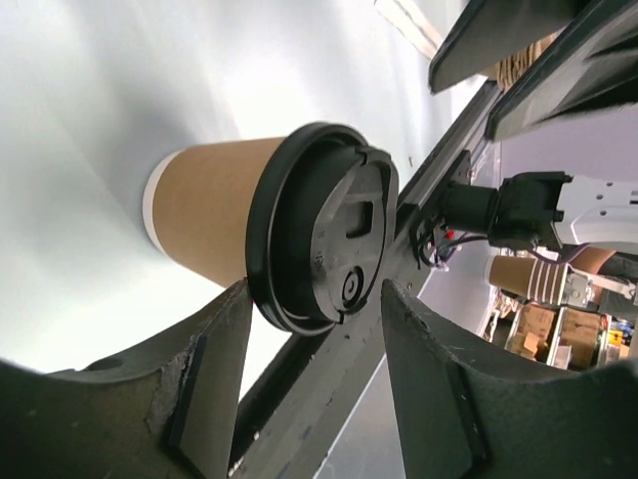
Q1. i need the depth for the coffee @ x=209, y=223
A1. about 162 millimeters

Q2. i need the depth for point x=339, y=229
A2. about 150 millimeters

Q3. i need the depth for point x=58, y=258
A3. about 169 millimeters

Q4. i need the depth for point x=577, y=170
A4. about 715 millimeters

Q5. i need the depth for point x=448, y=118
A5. about 517 millimeters

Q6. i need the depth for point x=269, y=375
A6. about 314 millimeters

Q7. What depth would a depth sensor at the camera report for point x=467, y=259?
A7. about 708 millimeters

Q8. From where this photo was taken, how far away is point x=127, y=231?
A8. about 192 millimeters

